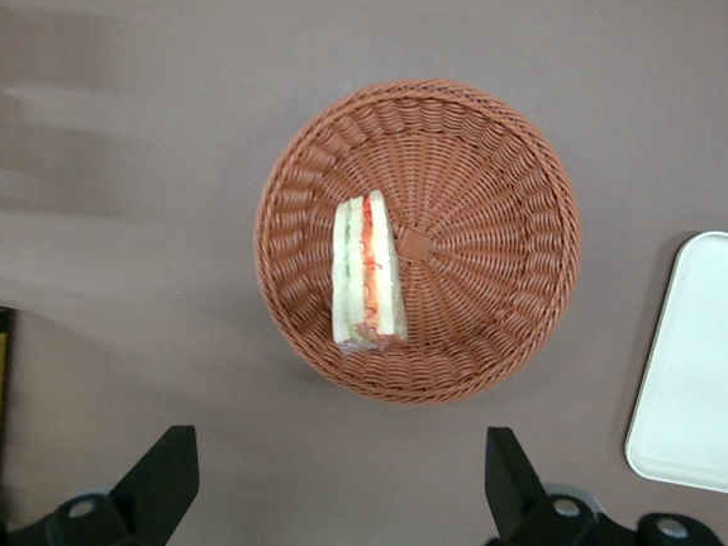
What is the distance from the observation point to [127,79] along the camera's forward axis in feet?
1.619

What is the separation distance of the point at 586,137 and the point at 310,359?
0.343 m

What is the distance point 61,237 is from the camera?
519mm

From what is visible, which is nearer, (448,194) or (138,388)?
(448,194)

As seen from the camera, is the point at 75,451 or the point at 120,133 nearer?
the point at 120,133

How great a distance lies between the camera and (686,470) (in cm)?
50.7

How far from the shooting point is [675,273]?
475mm

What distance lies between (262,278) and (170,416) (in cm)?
20.7

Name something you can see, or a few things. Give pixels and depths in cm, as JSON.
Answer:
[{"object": "cream-white tray", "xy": [719, 371], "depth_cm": 49.2}, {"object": "sandwich", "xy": [367, 288], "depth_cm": 39.7}, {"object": "reddish-brown wicker basket", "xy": [480, 219], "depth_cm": 47.0}]

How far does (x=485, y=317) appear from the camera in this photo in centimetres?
48.6

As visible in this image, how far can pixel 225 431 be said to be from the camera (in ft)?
1.760

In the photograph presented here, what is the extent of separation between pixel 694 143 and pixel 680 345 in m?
0.202

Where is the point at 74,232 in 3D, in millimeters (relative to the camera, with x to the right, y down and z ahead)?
(-300, -42, 518)

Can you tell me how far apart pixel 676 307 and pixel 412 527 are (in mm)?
366

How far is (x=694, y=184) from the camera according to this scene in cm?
47.1

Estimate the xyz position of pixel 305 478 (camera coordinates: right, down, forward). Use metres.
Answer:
(-0.064, 0.225, 0.538)

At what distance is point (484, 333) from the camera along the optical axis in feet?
1.590
